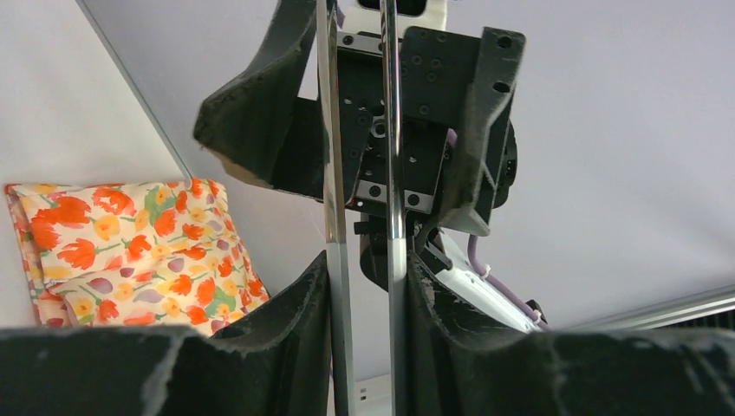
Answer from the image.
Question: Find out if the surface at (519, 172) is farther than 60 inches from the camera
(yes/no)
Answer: No.

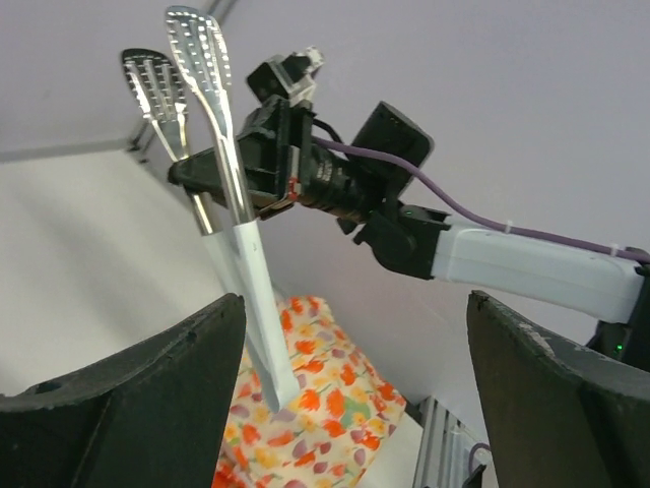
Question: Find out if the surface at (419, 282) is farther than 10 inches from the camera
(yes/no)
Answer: Yes.

